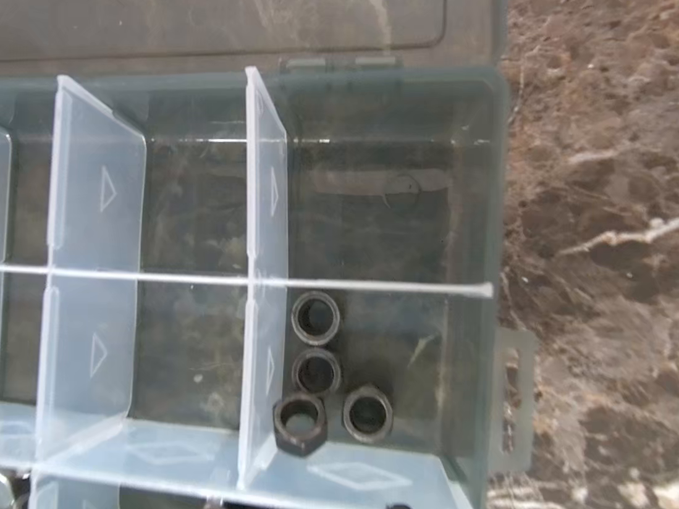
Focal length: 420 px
depth reading for the surface at (x=3, y=401): 0.19 m.
camera depth of the surface at (x=152, y=377): 0.19 m.
range to the surface at (x=318, y=466): 0.15 m.
estimated depth of the surface at (x=156, y=401): 0.18 m.
